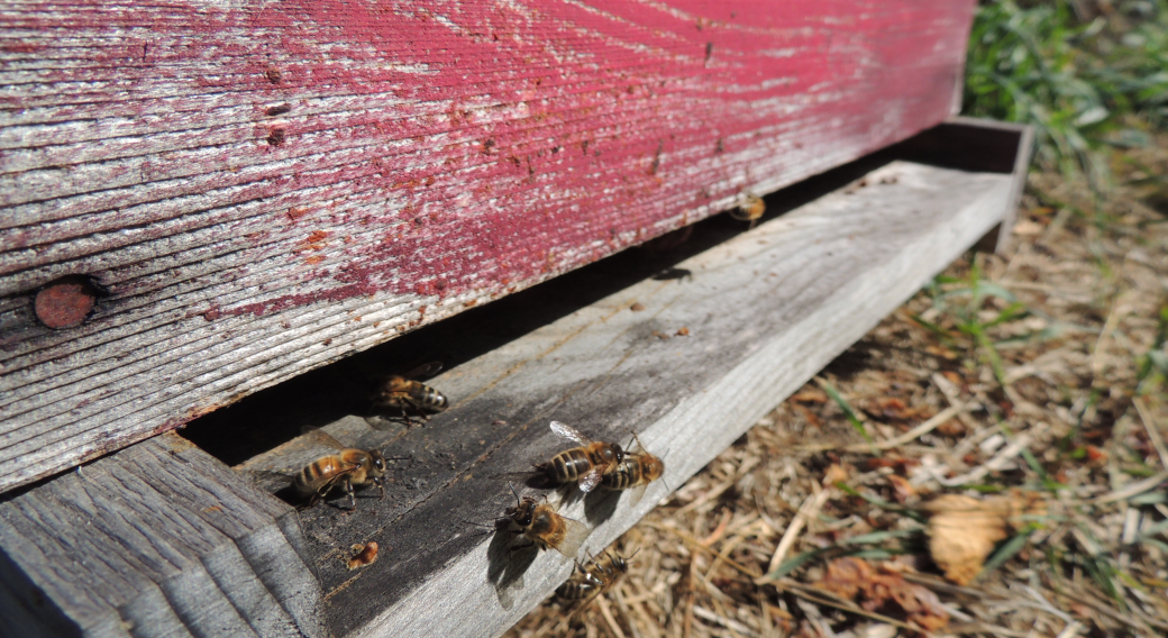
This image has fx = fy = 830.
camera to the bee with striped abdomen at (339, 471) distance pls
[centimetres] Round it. around 11 centimetres
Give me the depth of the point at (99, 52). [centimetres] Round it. around 9 centimetres
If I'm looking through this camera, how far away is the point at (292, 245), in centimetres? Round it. around 11 centimetres
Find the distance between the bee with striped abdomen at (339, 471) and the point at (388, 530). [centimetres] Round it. around 1 centimetre
